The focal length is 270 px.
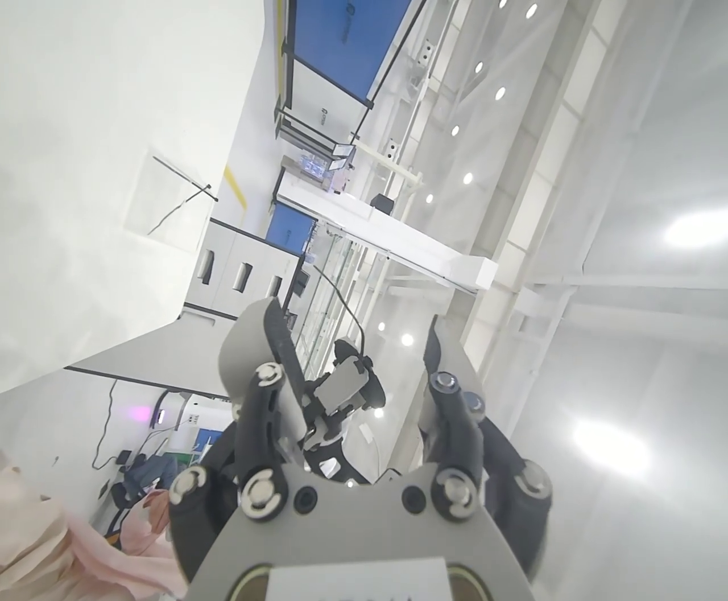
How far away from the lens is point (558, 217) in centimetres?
327.9

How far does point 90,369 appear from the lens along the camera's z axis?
837 mm

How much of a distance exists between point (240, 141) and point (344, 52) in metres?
1.283

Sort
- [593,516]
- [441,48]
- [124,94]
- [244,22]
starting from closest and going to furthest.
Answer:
[124,94], [244,22], [593,516], [441,48]

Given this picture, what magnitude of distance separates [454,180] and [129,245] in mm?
5053

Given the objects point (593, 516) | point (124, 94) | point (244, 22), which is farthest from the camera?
point (593, 516)

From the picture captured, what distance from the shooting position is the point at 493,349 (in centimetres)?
362.3

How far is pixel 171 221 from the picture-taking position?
38.6cm

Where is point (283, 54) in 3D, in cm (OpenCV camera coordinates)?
(-74.7, -261.8, 251.4)

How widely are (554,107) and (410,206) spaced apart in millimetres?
2512

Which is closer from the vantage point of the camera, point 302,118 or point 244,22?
point 244,22

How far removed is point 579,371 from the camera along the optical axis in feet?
9.038

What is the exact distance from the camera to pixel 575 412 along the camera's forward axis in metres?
2.712

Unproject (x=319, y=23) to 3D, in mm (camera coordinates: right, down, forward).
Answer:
(-326, -2484, 2116)

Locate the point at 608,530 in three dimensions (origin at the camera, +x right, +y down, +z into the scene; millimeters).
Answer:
(2327, 1980, 2240)

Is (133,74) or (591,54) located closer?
(133,74)

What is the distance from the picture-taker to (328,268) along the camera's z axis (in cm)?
545.3

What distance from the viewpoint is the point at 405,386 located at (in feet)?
14.010

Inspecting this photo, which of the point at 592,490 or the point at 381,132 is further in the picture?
the point at 381,132

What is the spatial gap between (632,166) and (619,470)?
3.120 m

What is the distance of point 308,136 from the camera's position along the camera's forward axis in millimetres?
3549

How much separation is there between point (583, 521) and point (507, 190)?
4087 millimetres

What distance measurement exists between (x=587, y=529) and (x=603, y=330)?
1975 millimetres
